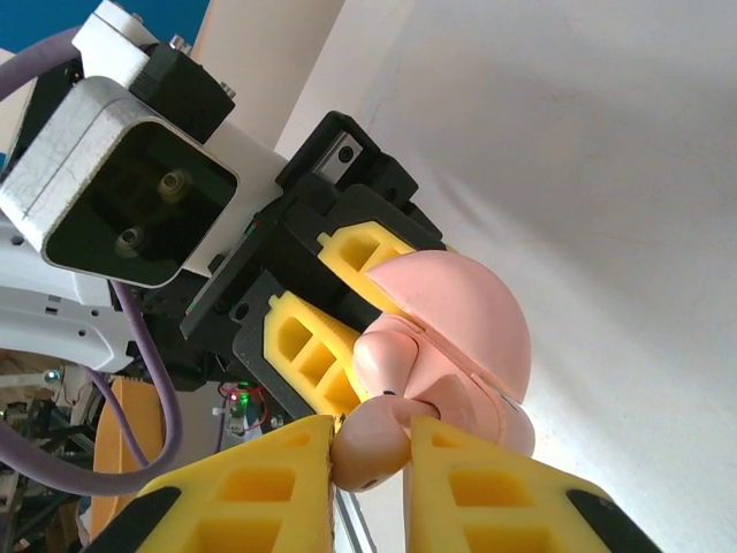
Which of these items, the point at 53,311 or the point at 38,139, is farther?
the point at 53,311

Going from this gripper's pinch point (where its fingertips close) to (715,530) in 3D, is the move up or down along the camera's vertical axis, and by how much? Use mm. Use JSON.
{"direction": "down", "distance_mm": 64}

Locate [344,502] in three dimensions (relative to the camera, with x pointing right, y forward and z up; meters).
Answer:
(-0.017, 0.347, -0.175)

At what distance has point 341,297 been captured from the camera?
0.535ft

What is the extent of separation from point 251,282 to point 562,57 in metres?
0.244

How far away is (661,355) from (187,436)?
612 millimetres

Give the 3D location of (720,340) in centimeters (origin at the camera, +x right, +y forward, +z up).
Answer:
(14.5, 18.4, -2.6)

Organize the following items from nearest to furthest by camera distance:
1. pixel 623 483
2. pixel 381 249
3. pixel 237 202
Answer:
pixel 381 249 < pixel 237 202 < pixel 623 483

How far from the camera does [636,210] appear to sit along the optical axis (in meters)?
0.221

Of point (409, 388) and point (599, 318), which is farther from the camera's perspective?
point (599, 318)

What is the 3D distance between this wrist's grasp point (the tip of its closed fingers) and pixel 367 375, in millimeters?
17

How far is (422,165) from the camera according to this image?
0.361m

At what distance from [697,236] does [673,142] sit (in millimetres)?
49

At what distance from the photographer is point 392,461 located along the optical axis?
80 millimetres

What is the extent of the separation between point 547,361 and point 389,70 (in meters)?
0.316

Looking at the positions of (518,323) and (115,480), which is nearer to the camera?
(518,323)

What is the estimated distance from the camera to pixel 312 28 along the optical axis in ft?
2.009

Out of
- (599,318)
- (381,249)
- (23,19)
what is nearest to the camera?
(381,249)

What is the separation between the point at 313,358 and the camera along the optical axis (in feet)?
0.422

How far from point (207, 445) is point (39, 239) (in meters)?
0.541

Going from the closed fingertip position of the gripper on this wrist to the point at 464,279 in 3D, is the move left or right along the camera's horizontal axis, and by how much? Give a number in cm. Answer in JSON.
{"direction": "right", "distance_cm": 1.9}

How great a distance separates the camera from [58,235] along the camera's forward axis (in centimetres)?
9.9

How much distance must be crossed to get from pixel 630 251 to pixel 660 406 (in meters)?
0.073

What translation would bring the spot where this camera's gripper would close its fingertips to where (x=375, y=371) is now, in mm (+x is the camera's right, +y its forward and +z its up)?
(1, 12, 12)

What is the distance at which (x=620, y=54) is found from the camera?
246 millimetres

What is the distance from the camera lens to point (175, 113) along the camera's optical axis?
11.6cm

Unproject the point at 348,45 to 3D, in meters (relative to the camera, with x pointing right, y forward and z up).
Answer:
(-0.020, 0.513, 0.263)
